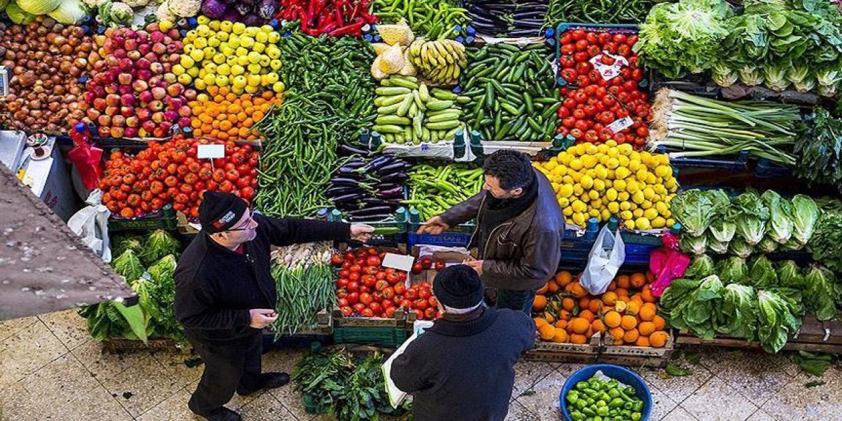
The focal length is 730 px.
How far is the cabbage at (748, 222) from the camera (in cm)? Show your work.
Opposite edges: (745, 192), (756, 245)
Actual size ≈ 38.3 cm
Size in pixels = √((756 - 745)² + (245 - 192)²) = 54 px
Distance from the camera = focal length · actual size / size in pixels = 730 · 38.3 / 54 = 517.8 cm
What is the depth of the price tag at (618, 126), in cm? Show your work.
Opposite edges: (609, 129), (632, 119)
Actual size ≈ 20.2 cm
Size in pixels = √((632 - 609)² + (129 - 119)²) = 25 px
Distance from the camera = focal length · actual size / size in pixels = 730 · 20.2 / 25 = 589.8 cm
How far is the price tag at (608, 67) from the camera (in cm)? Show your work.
Opposite edges: (601, 78), (625, 58)
Actual size ≈ 26.2 cm
Size in pixels = √((625 - 601)² + (78 - 58)²) = 31 px
Distance from the camera = focal length · actual size / size in pixels = 730 · 26.2 / 31 = 617.0 cm
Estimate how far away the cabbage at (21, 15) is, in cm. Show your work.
Opposite edges: (8, 3), (31, 22)
Actual size ≈ 26.5 cm
Size in pixels = √((31 - 8)² + (22 - 3)²) = 30 px
Distance from the camera = focal length · actual size / size in pixels = 730 · 26.5 / 30 = 644.8 cm
